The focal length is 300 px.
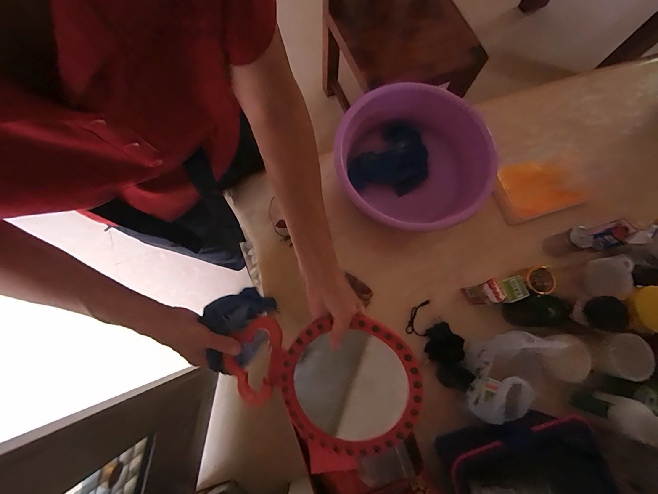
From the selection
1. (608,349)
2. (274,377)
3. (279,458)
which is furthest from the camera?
(279,458)

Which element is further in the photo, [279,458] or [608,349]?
[279,458]

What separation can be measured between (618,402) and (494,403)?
0.727 feet

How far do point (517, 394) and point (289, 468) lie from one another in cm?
90.0

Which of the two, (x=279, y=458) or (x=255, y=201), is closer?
(x=255, y=201)

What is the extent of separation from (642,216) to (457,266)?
0.50m

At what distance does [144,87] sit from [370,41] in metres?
1.10

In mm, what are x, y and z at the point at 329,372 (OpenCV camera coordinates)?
(2, 462, 1091)

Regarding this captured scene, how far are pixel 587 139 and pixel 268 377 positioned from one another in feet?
3.18

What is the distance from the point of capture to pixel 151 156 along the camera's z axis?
0.945ft

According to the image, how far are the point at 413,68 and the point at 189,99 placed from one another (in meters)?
1.09

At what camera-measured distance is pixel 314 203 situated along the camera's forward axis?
365 millimetres

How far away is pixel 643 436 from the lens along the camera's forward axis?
482 mm

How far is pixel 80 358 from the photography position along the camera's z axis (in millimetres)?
1851

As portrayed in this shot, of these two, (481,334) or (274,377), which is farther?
(481,334)

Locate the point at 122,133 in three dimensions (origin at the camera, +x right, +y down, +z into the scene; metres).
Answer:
(-0.165, -0.090, 0.236)

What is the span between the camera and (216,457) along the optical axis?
1.10m

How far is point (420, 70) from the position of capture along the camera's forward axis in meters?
1.11

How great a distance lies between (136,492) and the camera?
629mm

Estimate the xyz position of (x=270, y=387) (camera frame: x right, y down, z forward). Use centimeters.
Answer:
(-8.3, 20.1, 42.6)

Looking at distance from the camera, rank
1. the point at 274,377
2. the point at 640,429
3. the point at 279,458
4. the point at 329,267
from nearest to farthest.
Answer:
1. the point at 329,267
2. the point at 274,377
3. the point at 640,429
4. the point at 279,458

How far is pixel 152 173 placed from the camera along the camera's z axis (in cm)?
32.2

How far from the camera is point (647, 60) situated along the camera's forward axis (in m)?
0.89
